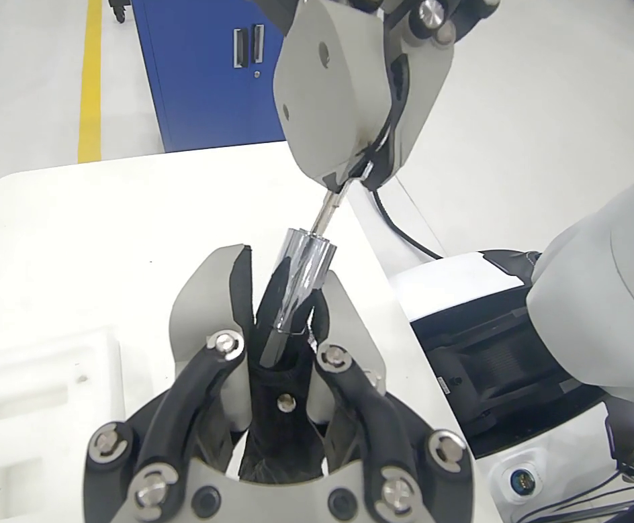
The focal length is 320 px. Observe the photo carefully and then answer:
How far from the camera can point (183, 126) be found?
1085 millimetres

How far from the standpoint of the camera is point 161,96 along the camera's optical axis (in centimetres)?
97.3

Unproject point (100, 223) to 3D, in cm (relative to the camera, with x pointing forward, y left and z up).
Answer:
(46.0, 33.5, 6.1)

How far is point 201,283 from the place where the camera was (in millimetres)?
100

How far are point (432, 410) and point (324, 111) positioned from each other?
0.42 metres

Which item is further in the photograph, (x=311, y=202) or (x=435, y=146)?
(x=435, y=146)

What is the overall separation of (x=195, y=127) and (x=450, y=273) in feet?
3.13

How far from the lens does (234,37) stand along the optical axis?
3.046 feet

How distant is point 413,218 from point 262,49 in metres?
0.88

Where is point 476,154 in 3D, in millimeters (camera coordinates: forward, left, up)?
(1821, -845, 570)

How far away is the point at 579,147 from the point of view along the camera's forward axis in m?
2.06

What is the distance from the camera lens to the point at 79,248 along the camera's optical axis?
430 mm

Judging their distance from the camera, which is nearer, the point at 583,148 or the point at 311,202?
the point at 311,202

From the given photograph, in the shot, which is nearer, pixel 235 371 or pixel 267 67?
pixel 235 371

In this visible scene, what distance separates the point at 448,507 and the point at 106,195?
0.59 metres

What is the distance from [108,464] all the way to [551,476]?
33.31 inches

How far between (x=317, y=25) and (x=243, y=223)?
1.473 ft

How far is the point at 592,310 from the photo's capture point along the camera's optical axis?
384 mm

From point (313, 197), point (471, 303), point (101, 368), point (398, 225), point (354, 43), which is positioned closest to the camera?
point (354, 43)

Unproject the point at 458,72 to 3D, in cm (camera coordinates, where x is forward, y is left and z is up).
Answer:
(229.3, -95.2, 127.6)

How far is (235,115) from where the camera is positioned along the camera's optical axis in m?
1.14

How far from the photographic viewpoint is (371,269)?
51.2cm

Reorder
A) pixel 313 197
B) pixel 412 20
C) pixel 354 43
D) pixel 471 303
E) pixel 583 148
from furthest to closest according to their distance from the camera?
pixel 583 148
pixel 471 303
pixel 313 197
pixel 412 20
pixel 354 43
